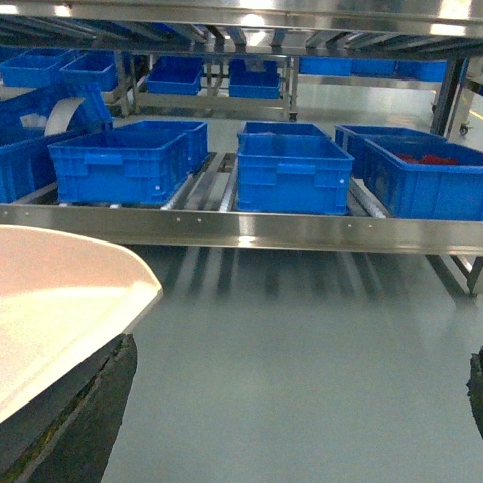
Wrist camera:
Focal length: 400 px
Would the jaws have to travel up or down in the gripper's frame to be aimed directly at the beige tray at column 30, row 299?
Down

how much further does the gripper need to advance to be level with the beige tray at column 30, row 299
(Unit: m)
About 0.152 m

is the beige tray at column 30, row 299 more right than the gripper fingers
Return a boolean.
False

